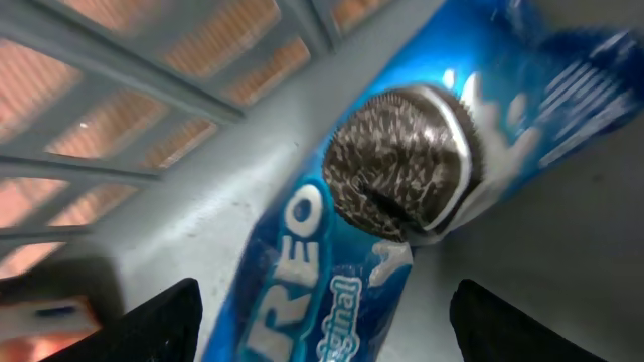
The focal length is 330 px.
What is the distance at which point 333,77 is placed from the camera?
10.6 centimetres

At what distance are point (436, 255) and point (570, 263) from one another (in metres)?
0.04

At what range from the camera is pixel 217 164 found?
0.12m

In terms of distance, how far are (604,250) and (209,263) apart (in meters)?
0.13

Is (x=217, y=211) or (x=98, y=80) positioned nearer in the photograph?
(x=98, y=80)

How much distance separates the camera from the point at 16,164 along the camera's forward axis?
76 mm

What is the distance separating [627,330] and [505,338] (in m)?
0.05

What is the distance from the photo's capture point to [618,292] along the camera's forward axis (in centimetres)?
9.2

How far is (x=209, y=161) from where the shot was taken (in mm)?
116

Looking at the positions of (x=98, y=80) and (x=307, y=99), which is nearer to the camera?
(x=98, y=80)

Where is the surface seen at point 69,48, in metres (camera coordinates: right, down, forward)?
(-0.045, -0.024, 0.058)

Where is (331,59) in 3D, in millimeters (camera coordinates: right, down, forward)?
(2, -40, 107)

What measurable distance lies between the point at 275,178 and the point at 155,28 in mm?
58

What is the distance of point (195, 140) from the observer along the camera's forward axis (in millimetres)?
116

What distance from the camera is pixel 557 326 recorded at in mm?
95

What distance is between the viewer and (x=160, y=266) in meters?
0.12

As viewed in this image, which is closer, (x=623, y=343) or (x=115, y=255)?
(x=623, y=343)
